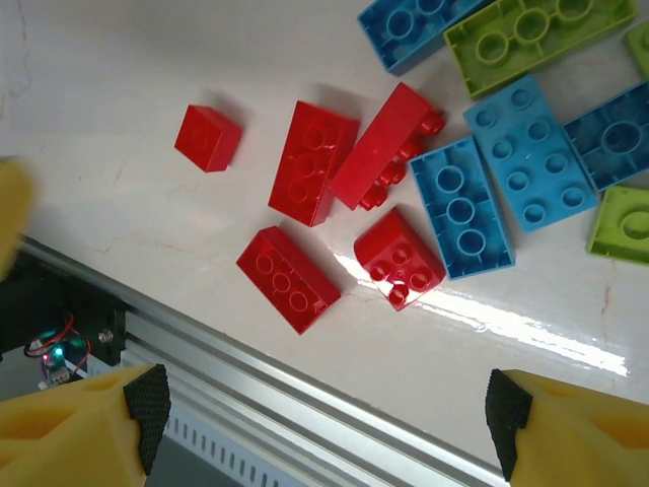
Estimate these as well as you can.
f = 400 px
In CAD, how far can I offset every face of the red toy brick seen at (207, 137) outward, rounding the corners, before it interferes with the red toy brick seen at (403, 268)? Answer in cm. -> 10.0 cm
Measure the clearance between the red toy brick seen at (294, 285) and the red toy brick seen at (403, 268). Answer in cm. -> 2.9 cm
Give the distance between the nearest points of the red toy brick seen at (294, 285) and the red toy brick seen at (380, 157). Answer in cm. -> 5.5 cm
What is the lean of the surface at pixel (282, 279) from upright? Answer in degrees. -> 88°
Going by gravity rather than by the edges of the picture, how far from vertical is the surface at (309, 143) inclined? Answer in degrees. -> 88°
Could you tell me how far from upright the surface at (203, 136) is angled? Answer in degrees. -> 88°
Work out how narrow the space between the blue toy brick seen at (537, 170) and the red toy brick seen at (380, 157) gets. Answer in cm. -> 1.1 cm
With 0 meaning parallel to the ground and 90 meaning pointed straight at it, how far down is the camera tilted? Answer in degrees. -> 60°
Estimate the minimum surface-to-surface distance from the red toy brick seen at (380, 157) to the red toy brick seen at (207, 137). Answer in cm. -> 8.1 cm
